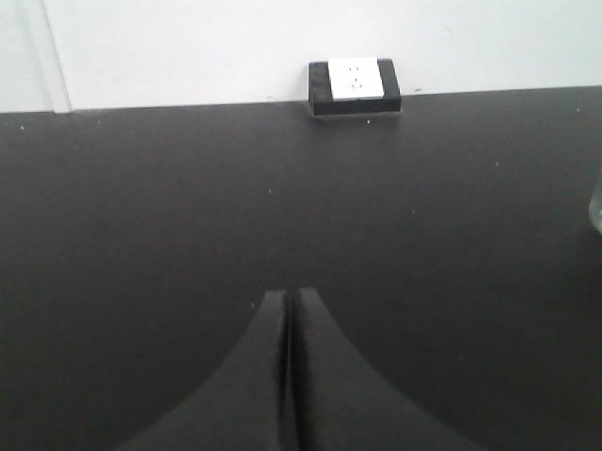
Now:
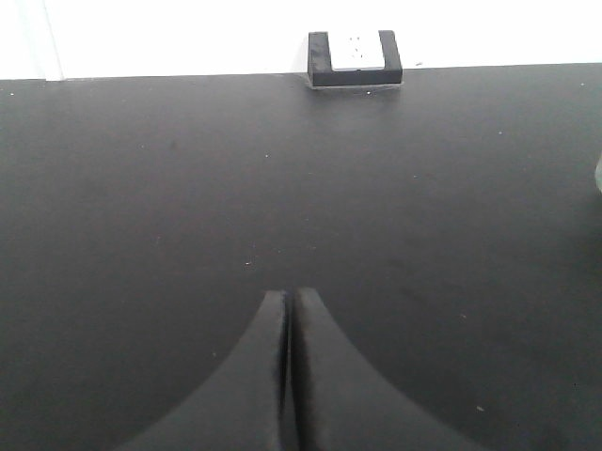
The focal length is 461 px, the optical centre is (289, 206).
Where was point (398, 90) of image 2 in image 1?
[397, 118]
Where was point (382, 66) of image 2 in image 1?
[381, 95]
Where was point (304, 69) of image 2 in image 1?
[305, 98]
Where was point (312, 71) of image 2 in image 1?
[313, 101]
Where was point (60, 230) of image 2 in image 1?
[71, 271]
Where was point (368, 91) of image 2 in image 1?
[368, 120]
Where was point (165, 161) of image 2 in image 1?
[171, 196]
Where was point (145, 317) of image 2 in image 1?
[153, 362]
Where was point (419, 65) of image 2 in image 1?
[417, 91]
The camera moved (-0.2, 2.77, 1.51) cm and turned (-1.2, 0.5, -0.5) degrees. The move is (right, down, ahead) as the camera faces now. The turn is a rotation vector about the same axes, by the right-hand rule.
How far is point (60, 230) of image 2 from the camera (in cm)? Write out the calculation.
Match in image 1: (71, 271)
Lens distortion: small
With the camera's turn undone = (71, 271) rotated by (1.2, -0.5, 0.5) degrees = (66, 260)
Disparity in y = 260 - 230 = 30 px
Pixels from centre = 260 - 206 = 54 px
Depth = (focal length * move down - pixels from centre * move ahead) / disparity = (461 * 2.77 - 54 * 1.51) / 30 = (1276.97 - 81.54) / 30 = 1195.43 / 30 = 39.8 cm
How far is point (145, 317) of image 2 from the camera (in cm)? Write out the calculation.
Match in image 1: (153, 362)
Lens distortion: small
With the camera's turn undone = (153, 362) rotated by (1.2, -0.5, 0.5) degrees = (148, 351)
Disparity in y = 351 - 317 = 34 px
Pixels from centre = 351 - 206 = 145 px
Depth = (focal length * move down - pixels from centre * move ahead) / disparity = (461 * 2.77 - 145 * 1.51) / 34 = (1276.97 - 218.95) / 34 = 1058.02 / 34 = 31.1 cm
